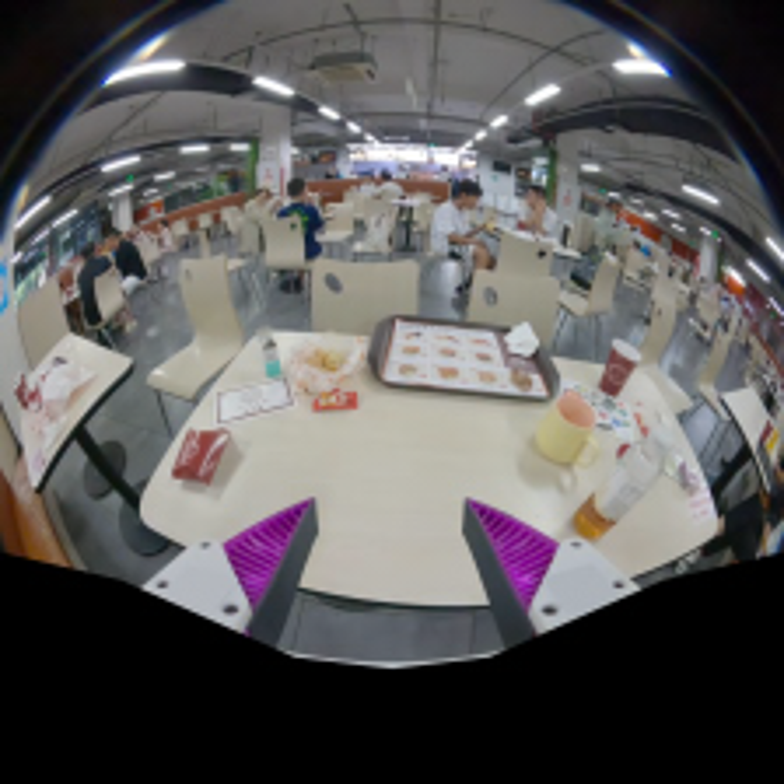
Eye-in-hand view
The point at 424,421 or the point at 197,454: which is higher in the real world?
The point at 197,454.
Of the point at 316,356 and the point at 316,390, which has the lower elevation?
The point at 316,390.
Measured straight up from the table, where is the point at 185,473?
3 cm.
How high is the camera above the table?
40 cm.
